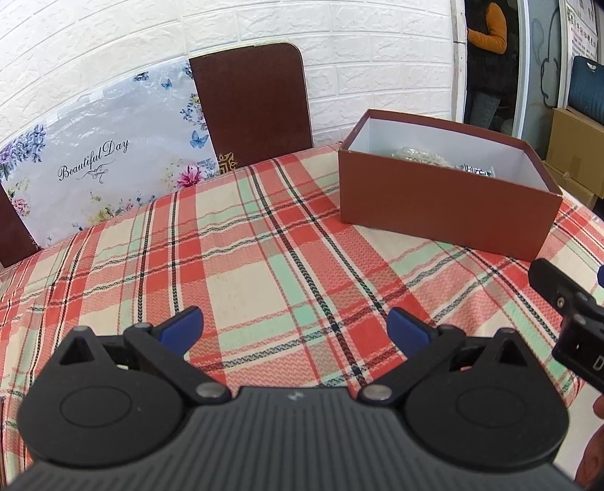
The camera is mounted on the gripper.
Question: Guess how far the open brown box at pixel [446, 204] is from the lens.
Answer: Looks like 271 millimetres.

Question: Guess how far the point at [365, 56] is from the lens.
Answer: Looks like 488 millimetres.

Question: Guess how far the plaid-clothed table at pixel [264, 242] is from the lens.
Answer: Looks like 349 millimetres.

Question: Guess how far the point at [246, 59] is from the lens.
Answer: Looks like 410 millimetres.

Question: Guess how far the floral board at pixel [102, 166] is from the lens.
Answer: Looks like 414 millimetres.

